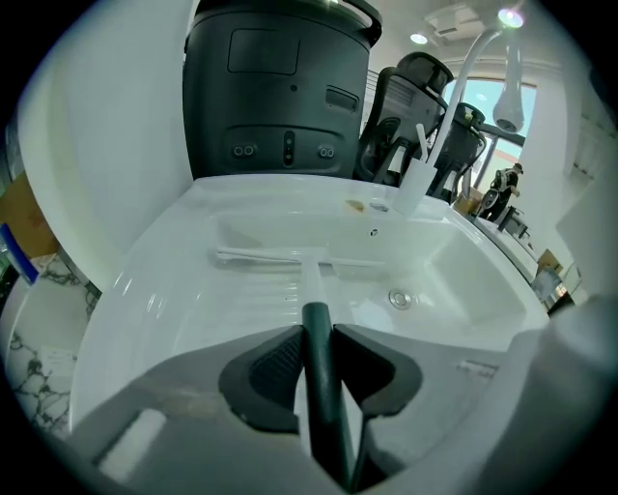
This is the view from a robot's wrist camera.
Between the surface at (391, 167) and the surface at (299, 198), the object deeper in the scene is the surface at (391, 167).
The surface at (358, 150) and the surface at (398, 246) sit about 70cm from each other.
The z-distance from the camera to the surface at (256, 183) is 26cm.
